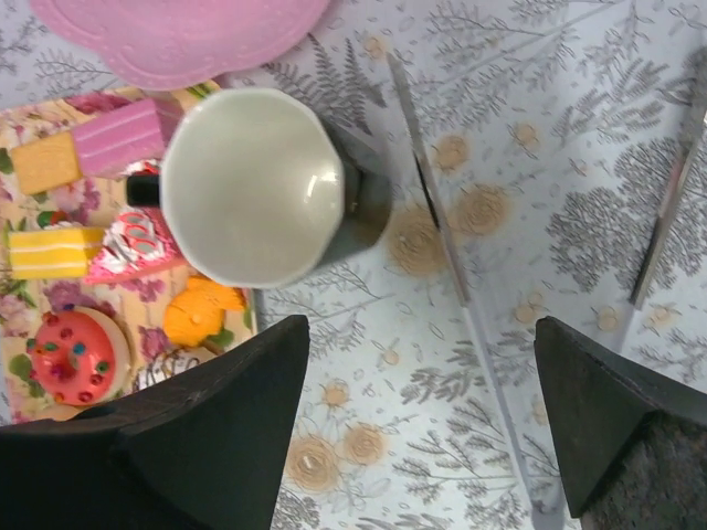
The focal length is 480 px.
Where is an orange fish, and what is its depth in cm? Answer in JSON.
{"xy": [199, 304], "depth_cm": 31.0}
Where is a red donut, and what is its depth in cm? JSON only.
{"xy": [78, 347], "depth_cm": 31.1}
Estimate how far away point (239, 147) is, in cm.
20.2
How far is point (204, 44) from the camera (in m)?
0.306
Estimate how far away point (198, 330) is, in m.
0.313
